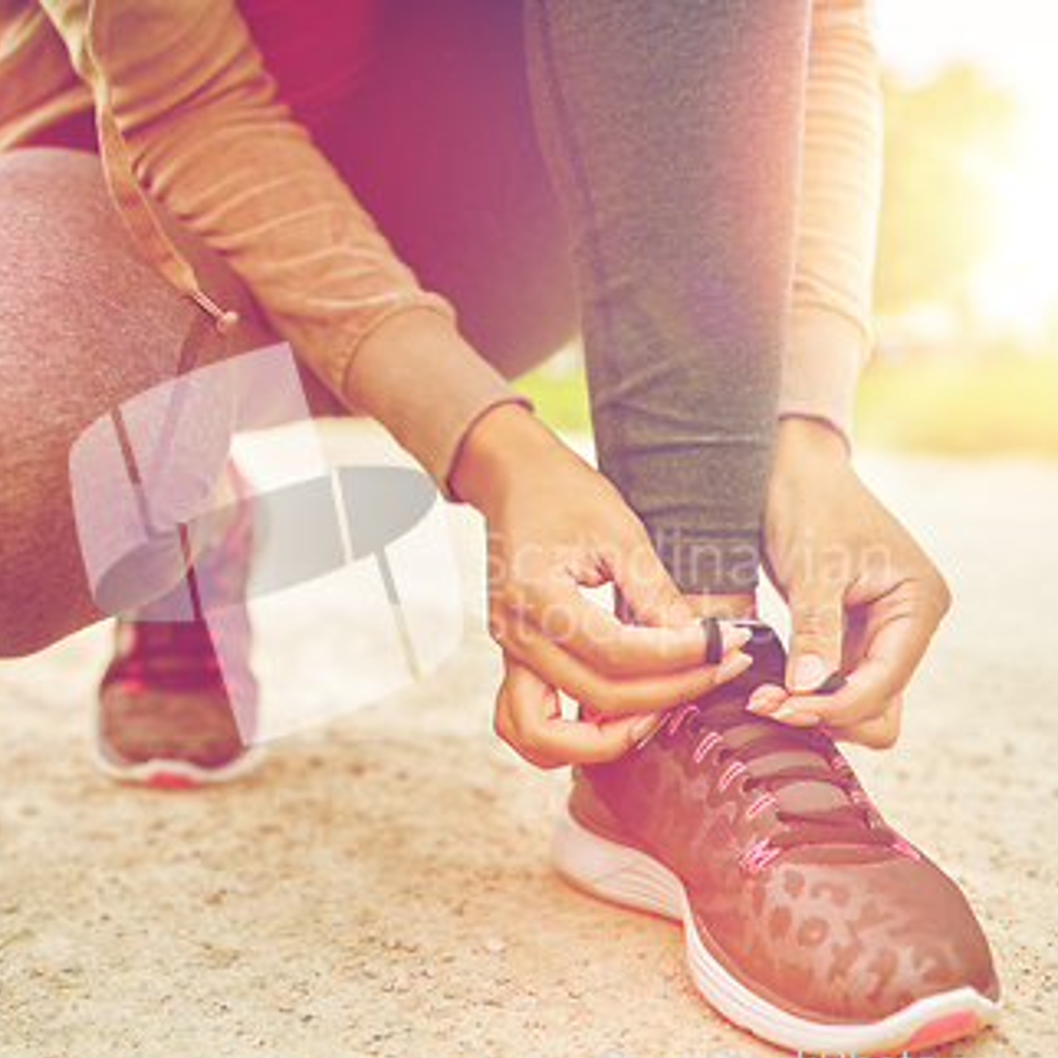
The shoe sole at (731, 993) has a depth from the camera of 57.4 centimeters.
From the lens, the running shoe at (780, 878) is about 58.1 centimeters away.
